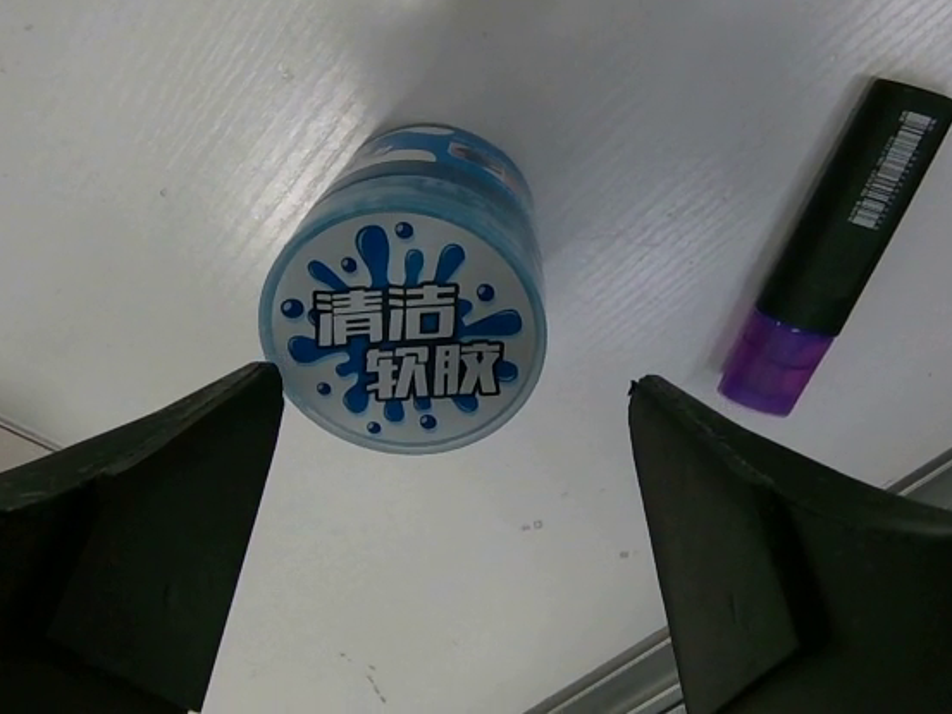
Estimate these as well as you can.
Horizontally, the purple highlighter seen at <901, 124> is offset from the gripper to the right.
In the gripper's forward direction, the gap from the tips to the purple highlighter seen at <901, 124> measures 7 centimetres.
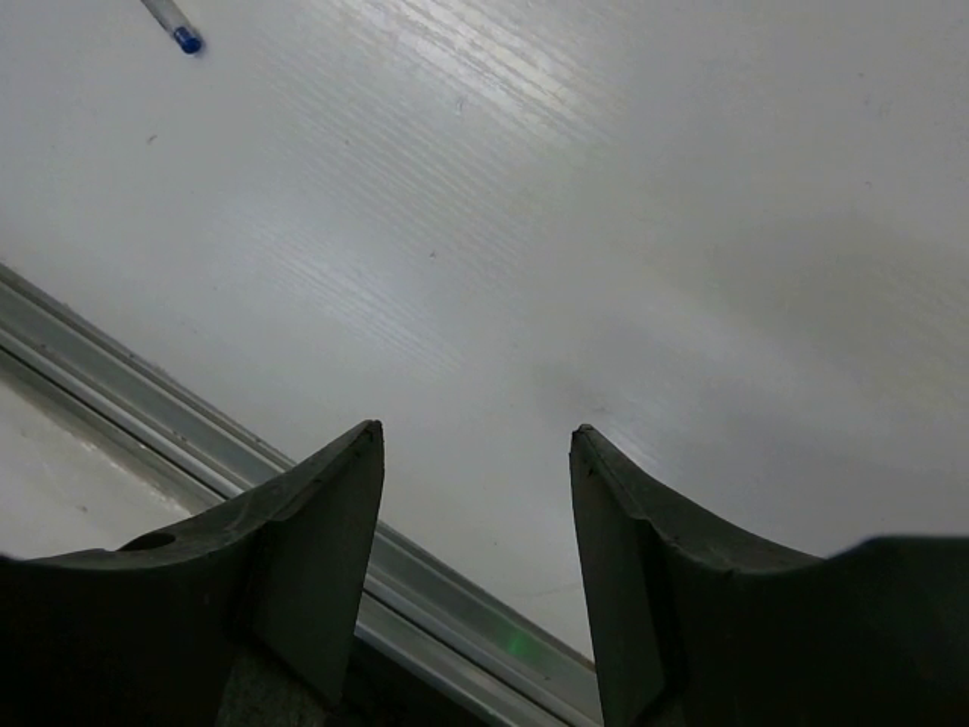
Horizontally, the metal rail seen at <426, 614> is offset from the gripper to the left.
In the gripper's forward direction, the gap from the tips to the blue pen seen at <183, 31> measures 19 centimetres.
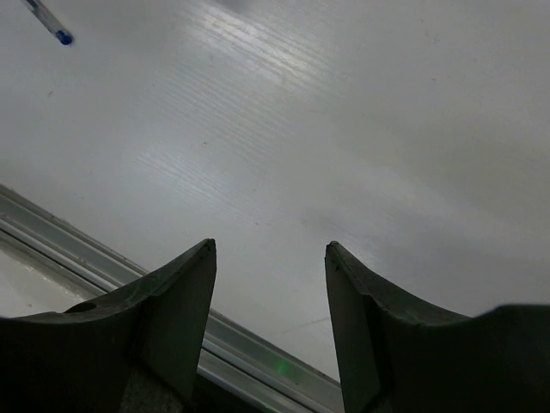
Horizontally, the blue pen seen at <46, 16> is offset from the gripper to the left.
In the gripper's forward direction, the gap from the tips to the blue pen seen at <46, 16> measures 20 centimetres.
